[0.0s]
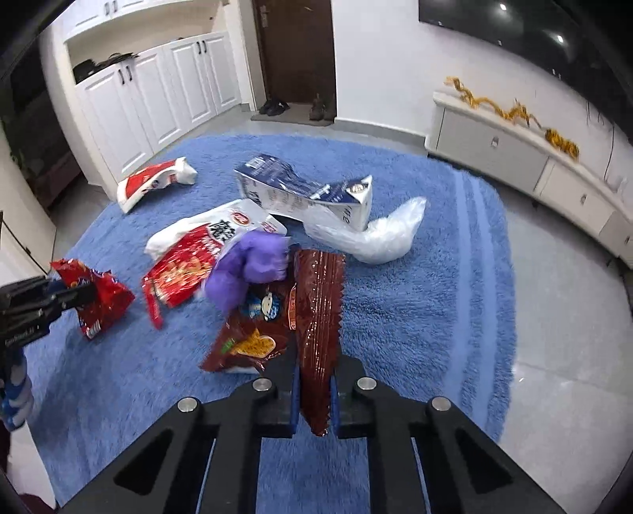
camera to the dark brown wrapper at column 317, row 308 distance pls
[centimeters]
about 9.9 centimeters
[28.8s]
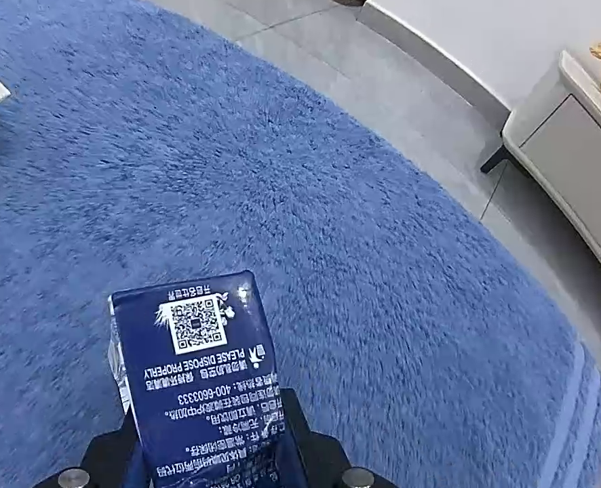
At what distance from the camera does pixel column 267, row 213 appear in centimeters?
about 18.5 centimeters
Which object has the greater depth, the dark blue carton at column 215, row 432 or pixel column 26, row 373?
pixel column 26, row 373
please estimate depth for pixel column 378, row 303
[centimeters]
about 18.0 centimeters
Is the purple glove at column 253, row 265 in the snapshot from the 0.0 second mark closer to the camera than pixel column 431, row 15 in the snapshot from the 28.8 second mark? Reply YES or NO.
YES
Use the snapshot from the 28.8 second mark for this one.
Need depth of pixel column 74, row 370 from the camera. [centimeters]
about 12.5 centimeters
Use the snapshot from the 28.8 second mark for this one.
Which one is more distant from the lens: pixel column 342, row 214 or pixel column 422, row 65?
pixel column 422, row 65
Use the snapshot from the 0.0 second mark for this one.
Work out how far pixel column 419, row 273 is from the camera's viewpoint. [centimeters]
about 18.3 centimeters
